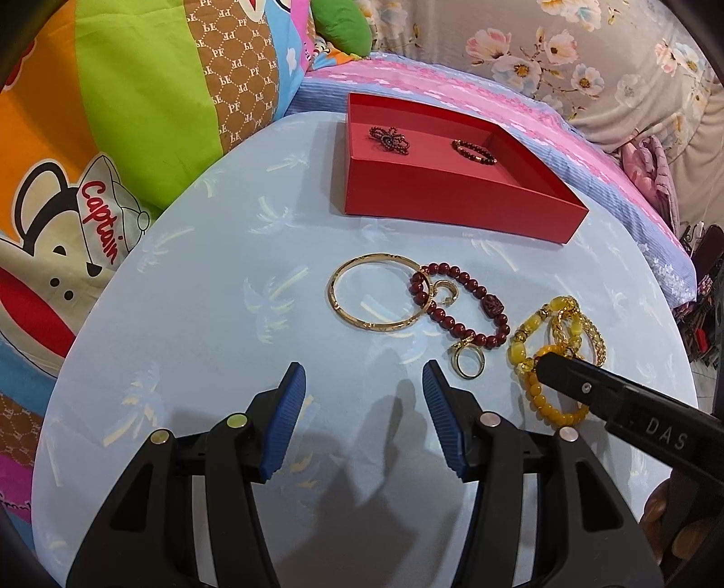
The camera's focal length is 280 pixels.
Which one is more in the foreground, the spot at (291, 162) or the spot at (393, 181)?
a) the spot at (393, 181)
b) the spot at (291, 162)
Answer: a
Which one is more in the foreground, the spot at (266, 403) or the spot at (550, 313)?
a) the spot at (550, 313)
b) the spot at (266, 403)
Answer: b
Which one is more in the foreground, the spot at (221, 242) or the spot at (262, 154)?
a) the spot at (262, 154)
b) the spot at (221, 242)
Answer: b
